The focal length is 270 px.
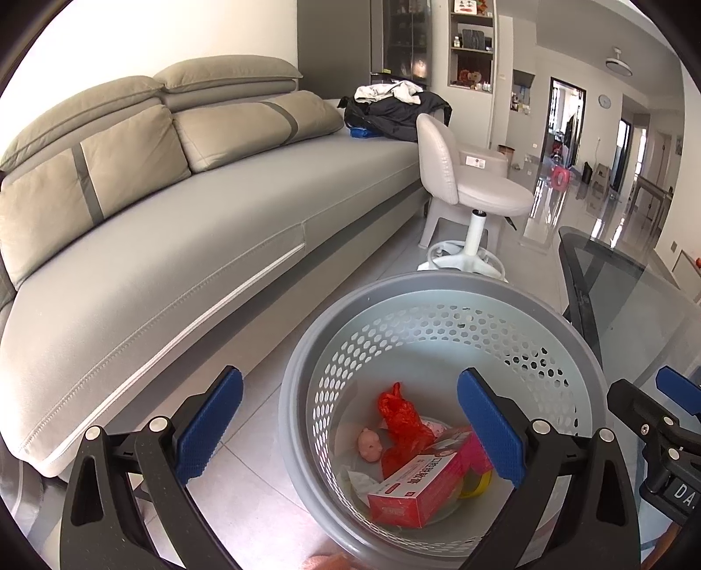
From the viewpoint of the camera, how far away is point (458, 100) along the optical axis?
63.56 inches

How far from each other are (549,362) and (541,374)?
1.8cm

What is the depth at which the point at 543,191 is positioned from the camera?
2.375 meters

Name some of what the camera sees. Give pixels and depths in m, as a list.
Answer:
- grey perforated basket [438,307]: 0.270 m

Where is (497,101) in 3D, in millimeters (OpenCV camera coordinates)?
(1951, -2557, 2489)

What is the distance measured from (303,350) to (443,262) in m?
0.761

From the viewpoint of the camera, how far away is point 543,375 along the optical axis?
0.212 m

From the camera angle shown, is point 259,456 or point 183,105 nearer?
point 259,456

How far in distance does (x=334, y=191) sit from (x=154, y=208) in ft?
1.362

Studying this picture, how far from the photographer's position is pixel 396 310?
262 mm

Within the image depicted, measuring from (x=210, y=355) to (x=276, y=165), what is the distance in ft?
1.587

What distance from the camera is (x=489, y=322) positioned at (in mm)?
260

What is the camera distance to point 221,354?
0.422 meters

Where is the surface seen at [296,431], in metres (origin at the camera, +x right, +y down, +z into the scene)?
(-0.031, 0.079, 0.138)

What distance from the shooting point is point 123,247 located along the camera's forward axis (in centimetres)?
31.3

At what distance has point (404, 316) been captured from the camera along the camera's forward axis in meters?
0.271

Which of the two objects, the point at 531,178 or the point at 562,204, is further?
the point at 531,178

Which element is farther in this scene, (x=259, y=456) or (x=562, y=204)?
(x=562, y=204)
